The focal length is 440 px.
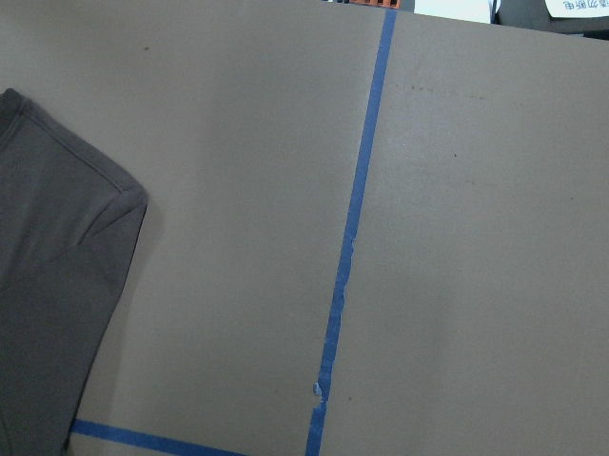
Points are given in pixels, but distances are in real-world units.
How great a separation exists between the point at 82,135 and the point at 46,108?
4.5 centimetres

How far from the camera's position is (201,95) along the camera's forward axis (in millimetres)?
395

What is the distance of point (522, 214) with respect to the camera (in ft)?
1.185

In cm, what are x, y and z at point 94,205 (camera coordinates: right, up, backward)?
(-17.8, 1.8, -37.1)

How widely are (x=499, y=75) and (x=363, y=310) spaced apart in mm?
243

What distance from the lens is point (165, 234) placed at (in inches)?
14.33

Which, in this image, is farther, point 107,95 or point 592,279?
point 107,95

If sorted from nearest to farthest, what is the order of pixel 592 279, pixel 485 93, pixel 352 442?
pixel 352 442 < pixel 592 279 < pixel 485 93

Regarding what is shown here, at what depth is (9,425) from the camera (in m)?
0.326

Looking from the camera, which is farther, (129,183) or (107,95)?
(107,95)

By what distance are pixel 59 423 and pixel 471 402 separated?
0.306 meters

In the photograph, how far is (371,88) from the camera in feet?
1.289

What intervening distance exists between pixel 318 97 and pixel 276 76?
0.143 ft

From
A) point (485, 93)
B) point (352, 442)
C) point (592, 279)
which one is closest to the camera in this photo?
point (352, 442)

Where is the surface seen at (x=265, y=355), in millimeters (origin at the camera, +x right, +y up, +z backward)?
(-30, -99, -337)

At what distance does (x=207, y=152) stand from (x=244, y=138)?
34mm

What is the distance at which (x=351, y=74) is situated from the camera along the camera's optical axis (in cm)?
39.7

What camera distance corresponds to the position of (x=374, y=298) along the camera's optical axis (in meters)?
0.346

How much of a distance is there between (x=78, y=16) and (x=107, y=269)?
0.824ft

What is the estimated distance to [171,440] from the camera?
12.73 inches

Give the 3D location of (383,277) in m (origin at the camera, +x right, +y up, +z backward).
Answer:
(0.062, -0.041, -0.350)

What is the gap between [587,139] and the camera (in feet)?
1.235

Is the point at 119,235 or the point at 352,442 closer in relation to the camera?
the point at 352,442
